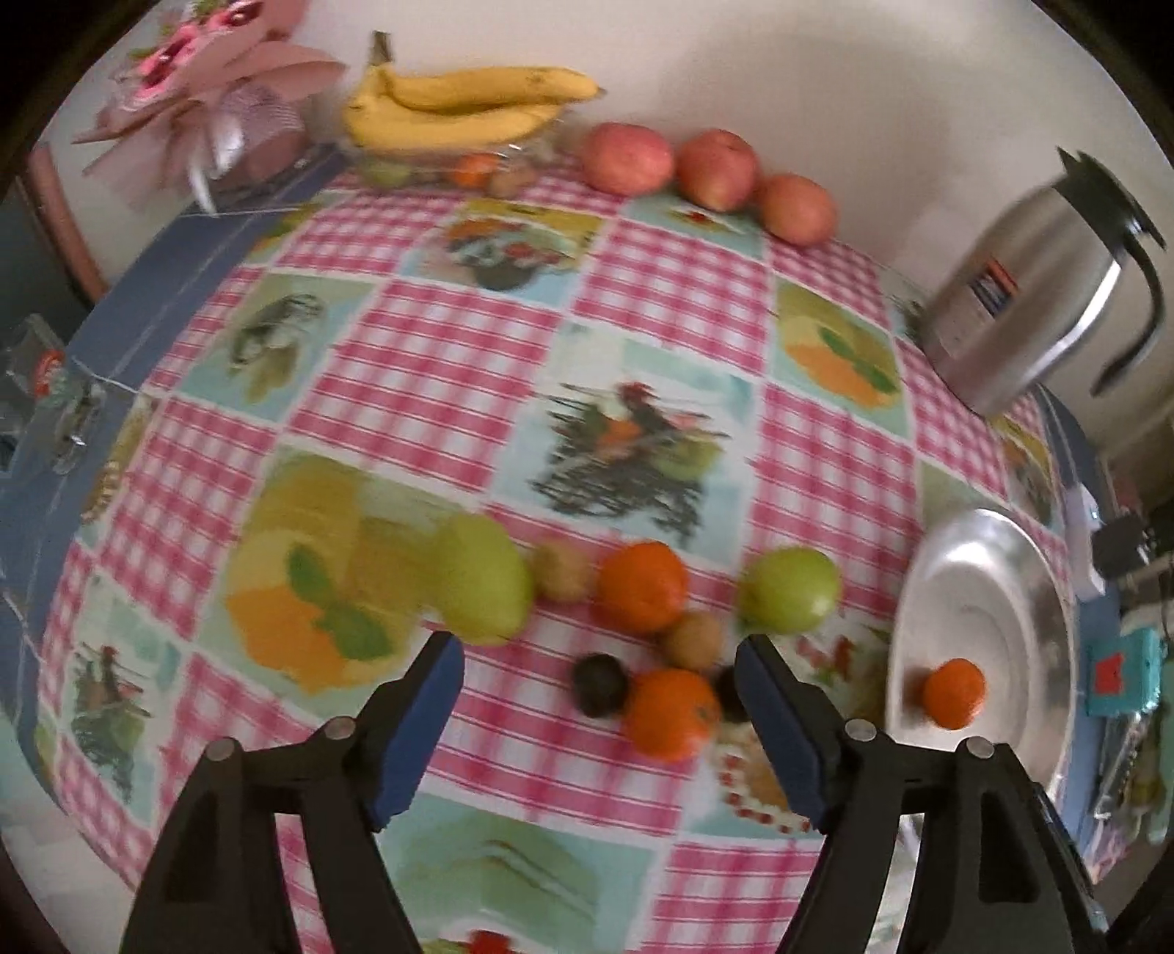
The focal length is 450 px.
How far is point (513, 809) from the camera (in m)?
0.15
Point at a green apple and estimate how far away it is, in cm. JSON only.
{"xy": [789, 591], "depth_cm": 17.0}
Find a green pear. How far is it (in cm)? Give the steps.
Position in the image: (480, 580)
Edges: (476, 514), (485, 643)
Size in pixels = sqrt((485 - 476)**2 + (643 - 514)**2) = 129 px
Actual size ~ 4.8 cm
Depth = focal length * actual size / size in pixels = 450 * 4.8 / 129 = 16.7 cm
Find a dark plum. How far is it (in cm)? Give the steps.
Position in the image: (599, 685)
Edges: (570, 686), (631, 686)
Size in pixels = 631 - 570 = 61 px
Actual size ~ 2.3 cm
Depth = focal length * actual size / size in pixels = 450 * 2.3 / 61 = 17.0 cm
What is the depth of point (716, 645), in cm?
17.1
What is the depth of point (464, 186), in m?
0.29
